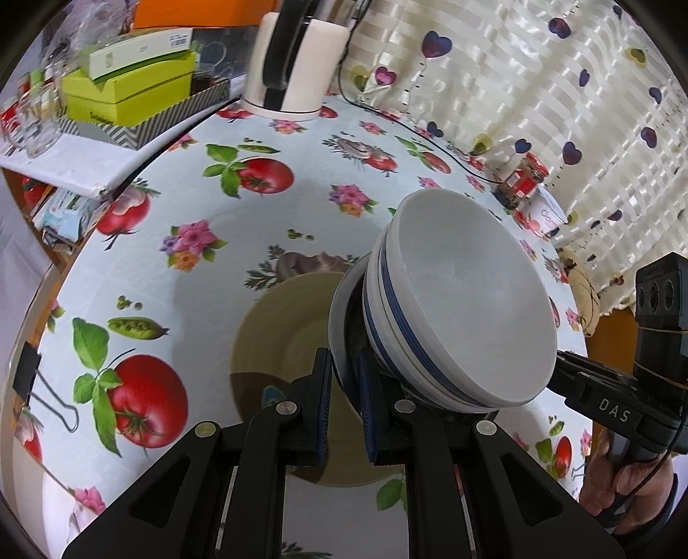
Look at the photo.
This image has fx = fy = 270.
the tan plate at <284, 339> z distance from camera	16 cm
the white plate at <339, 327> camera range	12 cm
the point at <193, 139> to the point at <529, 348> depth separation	15 cm
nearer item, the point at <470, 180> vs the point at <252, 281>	the point at <252, 281>
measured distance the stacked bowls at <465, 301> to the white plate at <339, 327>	8 cm
